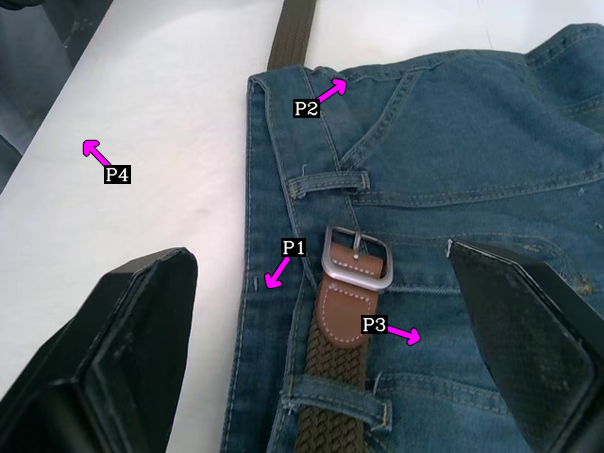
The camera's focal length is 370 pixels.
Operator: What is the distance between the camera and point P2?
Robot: 29.7 cm.
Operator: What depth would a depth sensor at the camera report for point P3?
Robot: 19.0 cm.
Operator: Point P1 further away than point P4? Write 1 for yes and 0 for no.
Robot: 0
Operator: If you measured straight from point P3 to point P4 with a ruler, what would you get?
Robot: 26.6 cm.
